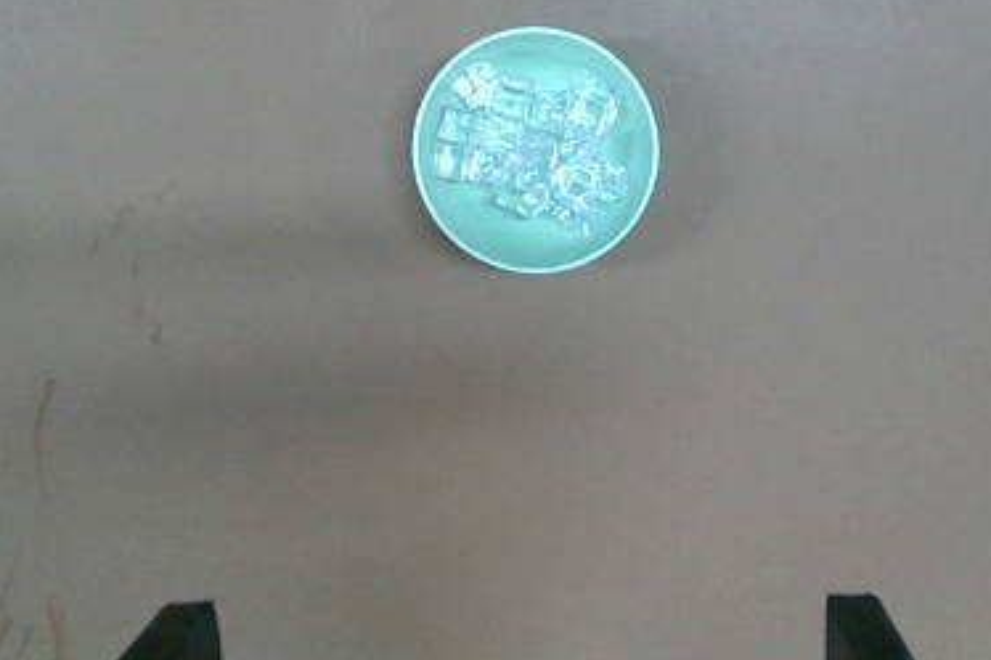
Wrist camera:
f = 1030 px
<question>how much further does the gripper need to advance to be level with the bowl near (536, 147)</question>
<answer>43.8 cm.</answer>
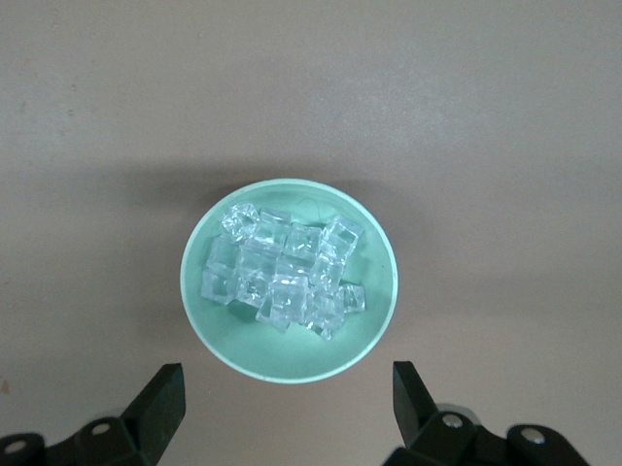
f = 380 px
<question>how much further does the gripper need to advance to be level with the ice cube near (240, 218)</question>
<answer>8.9 cm.</answer>
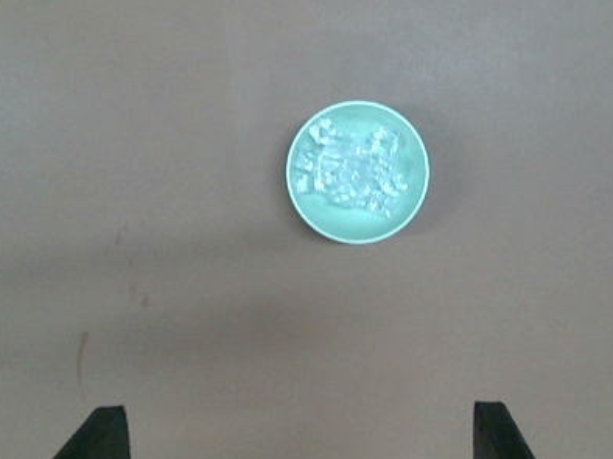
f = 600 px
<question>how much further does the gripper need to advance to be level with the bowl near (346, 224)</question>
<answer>43.5 cm.</answer>
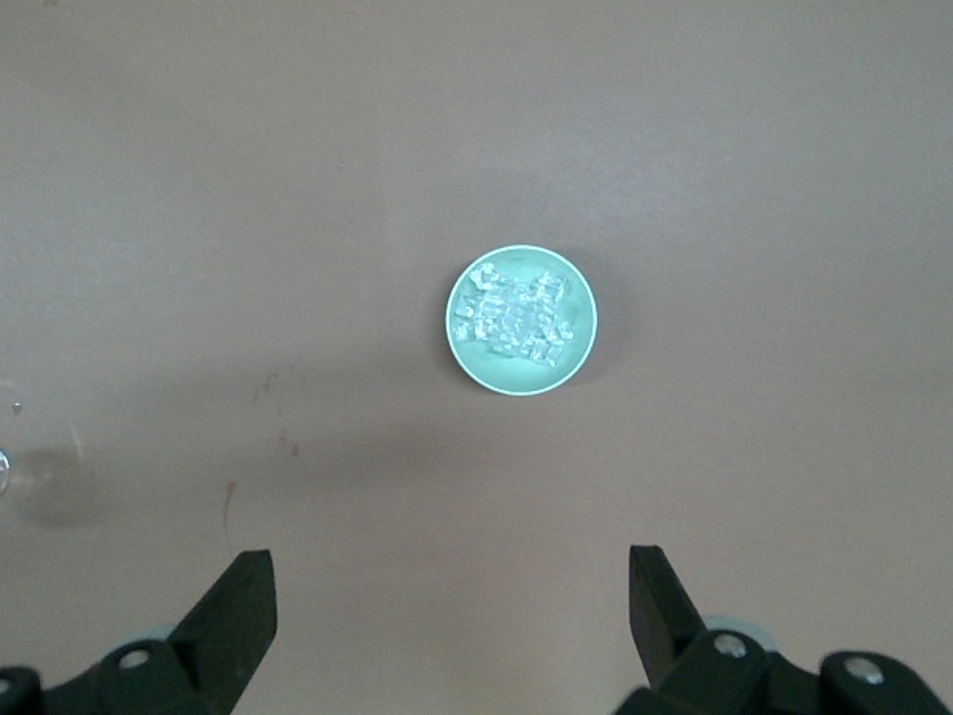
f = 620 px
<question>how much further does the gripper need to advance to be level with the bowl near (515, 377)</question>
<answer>41.4 cm.</answer>
